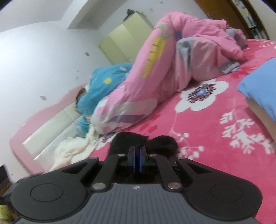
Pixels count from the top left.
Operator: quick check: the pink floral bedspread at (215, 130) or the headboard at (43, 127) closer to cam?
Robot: the pink floral bedspread
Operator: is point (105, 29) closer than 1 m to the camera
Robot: no
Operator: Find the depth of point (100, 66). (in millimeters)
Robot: 2085 mm
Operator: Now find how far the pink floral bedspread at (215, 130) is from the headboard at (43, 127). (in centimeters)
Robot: 140.4 cm
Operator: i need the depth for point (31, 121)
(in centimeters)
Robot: 101.0 cm
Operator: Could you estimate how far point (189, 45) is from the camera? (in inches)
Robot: 18.0 in
